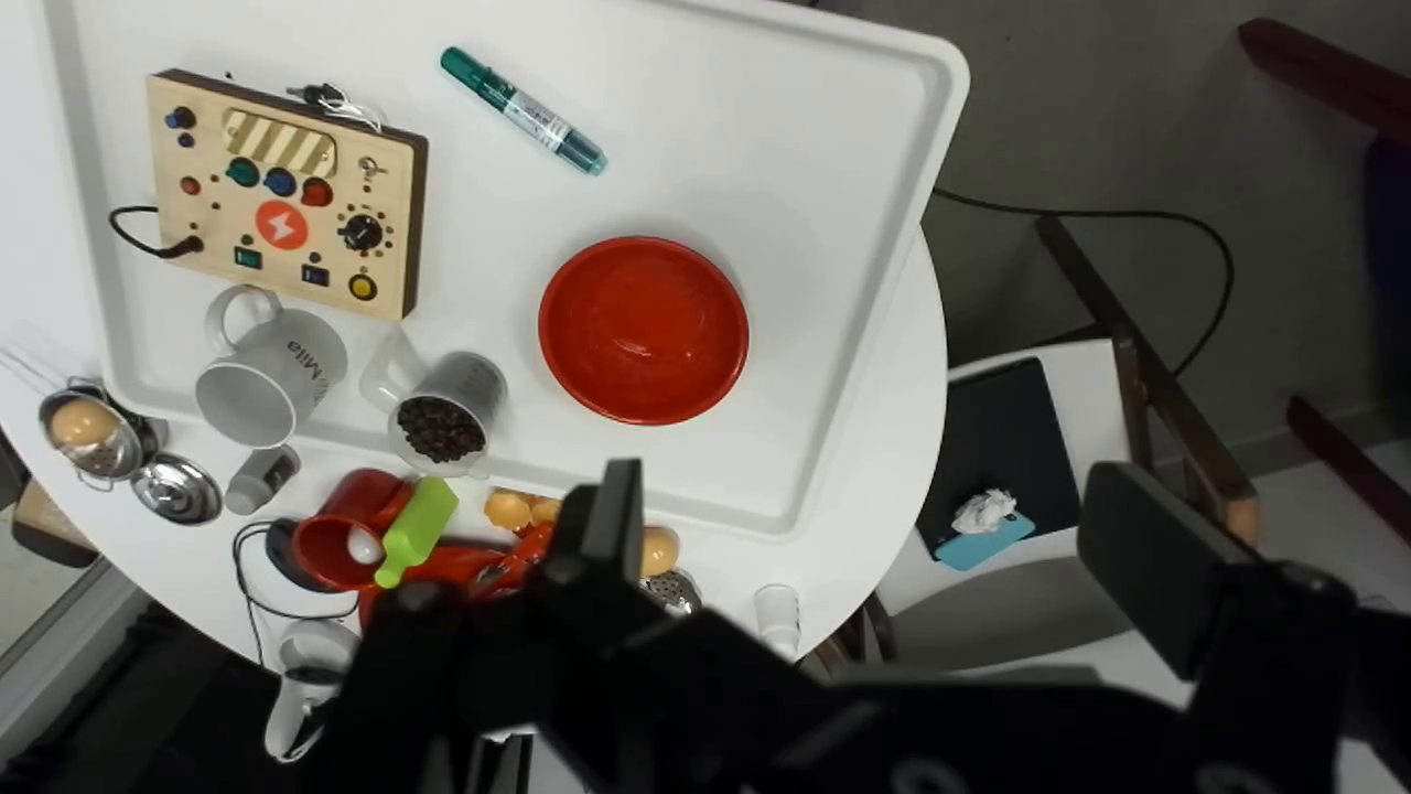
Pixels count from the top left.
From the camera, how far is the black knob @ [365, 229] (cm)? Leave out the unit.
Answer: 61.5
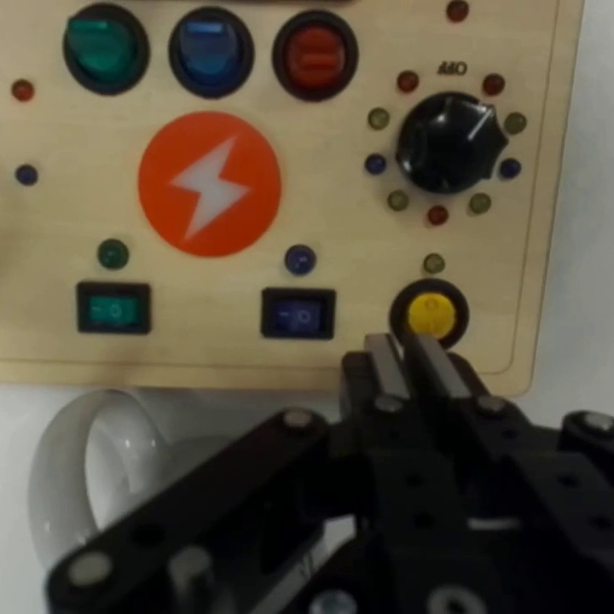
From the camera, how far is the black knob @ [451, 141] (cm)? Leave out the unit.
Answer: 15.5
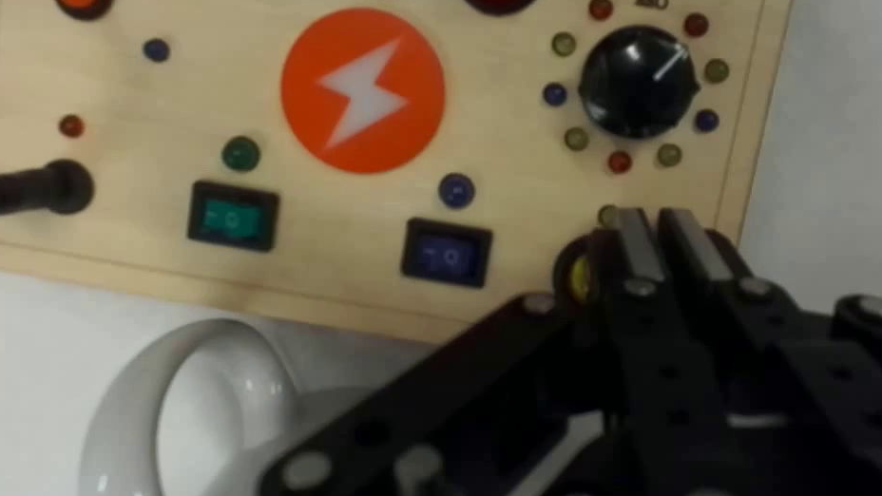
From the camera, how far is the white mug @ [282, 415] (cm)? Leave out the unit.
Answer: 19.0
